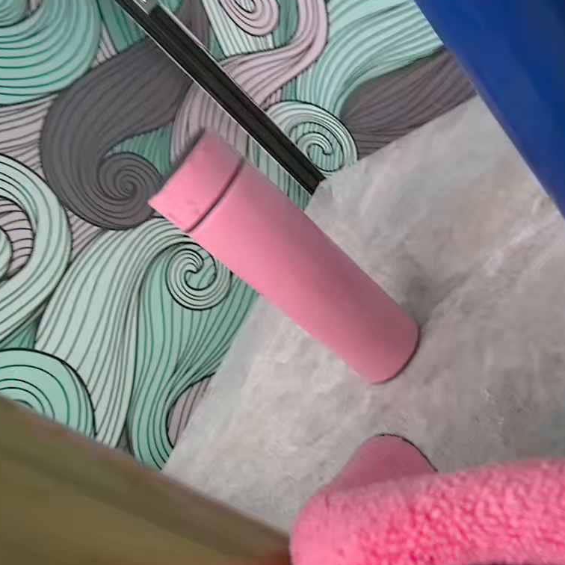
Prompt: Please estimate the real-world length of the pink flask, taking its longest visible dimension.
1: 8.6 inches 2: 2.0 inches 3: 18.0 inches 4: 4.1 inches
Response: 1

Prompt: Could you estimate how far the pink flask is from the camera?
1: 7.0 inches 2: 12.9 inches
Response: 2

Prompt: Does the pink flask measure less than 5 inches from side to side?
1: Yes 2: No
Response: 1

